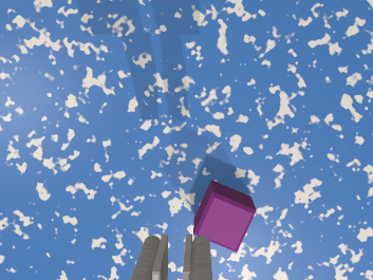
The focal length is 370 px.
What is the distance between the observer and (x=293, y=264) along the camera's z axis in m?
0.183

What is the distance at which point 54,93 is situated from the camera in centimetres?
17.2

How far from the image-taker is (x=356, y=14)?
160 mm

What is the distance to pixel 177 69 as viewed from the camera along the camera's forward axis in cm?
16.8

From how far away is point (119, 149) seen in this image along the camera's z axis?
17.6cm

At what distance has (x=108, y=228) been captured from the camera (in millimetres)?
183

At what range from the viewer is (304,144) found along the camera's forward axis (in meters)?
0.172

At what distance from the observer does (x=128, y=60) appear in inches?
6.60

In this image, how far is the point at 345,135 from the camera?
6.71 inches
